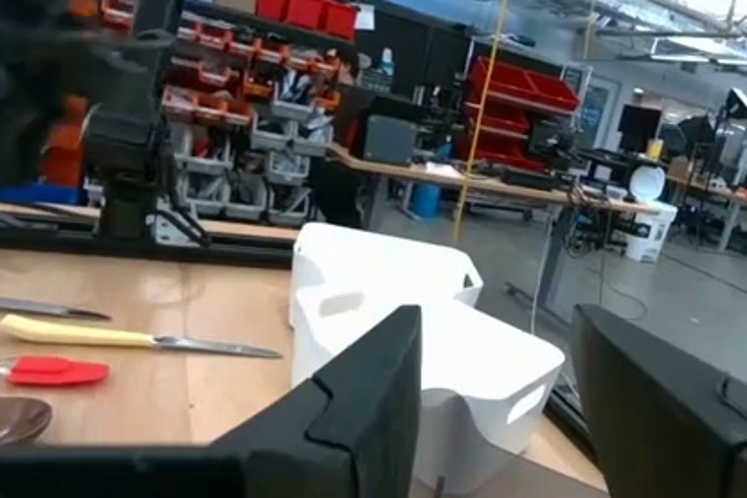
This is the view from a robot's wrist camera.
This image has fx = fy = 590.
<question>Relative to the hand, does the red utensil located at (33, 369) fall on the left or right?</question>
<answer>left</answer>
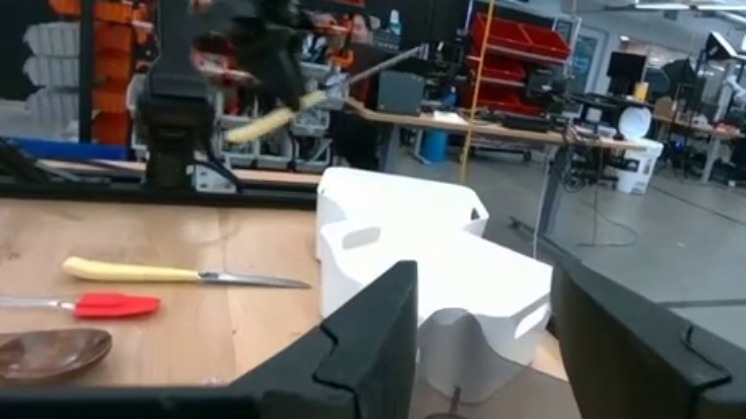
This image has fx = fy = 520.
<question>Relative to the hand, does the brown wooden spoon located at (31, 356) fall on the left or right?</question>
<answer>left</answer>
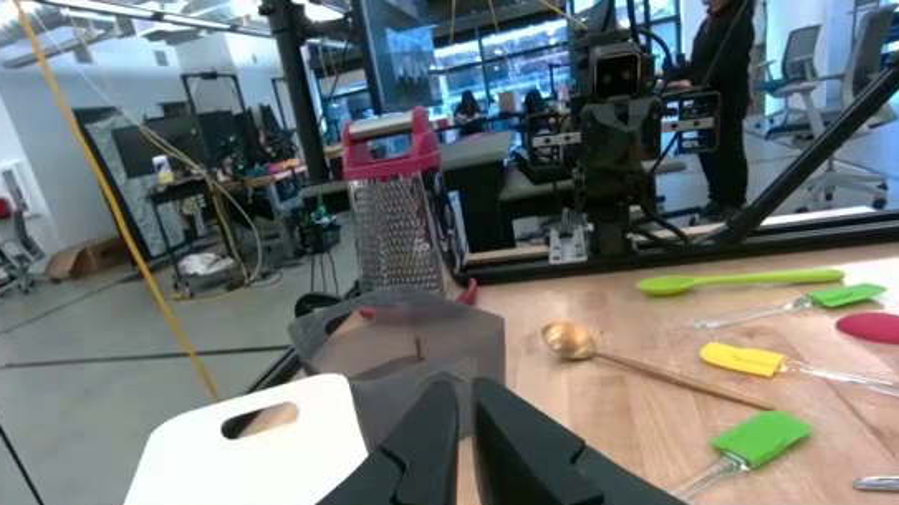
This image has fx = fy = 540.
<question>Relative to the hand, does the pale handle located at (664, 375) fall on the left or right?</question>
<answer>right</answer>
